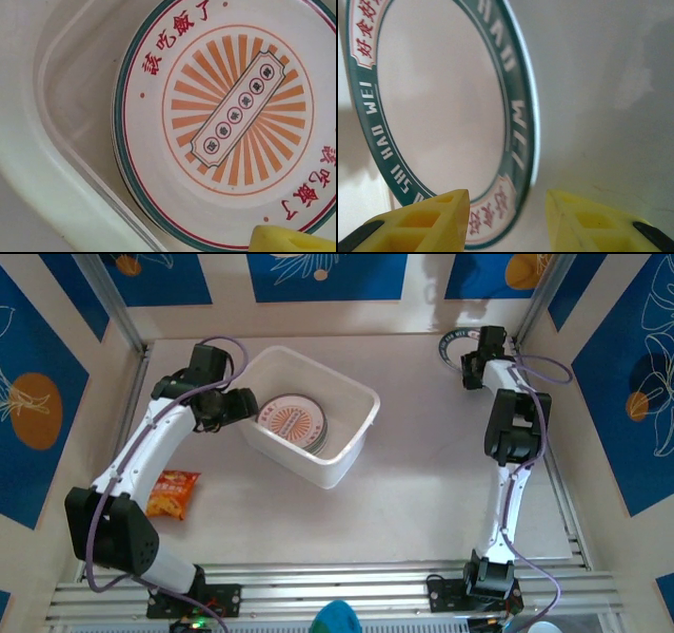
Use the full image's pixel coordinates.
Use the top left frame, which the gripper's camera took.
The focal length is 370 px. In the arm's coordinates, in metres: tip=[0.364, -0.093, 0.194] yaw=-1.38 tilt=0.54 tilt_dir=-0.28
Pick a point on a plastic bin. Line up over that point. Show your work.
Plastic bin: pixel (14, 136)
Where the gripper would land: (119, 245)
Gap right in the picture ≈ -0.026 m
Gap up in the picture ≈ 0.028 m
Picture right, in the arm's axes = (cos(yaw), sin(yaw)) = (cos(-1.38), sin(-1.38)) = (0.190, -0.982)
Picture up, in the arm's axes = (-sin(yaw), cos(yaw)) = (0.982, 0.190)
Move = gap right × picture right + gap up × picture up = -0.026 × (0.190, -0.982) + 0.028 × (0.982, 0.190) = (0.023, 0.031) m
Target = tip + move = (0.364, -0.093) + (0.023, 0.031) = (0.387, -0.062) m
Length of the move = √(0.023² + 0.031²) = 0.039 m
Already lined up (within 0.02 m)? 0.039 ≥ 0.02, so no
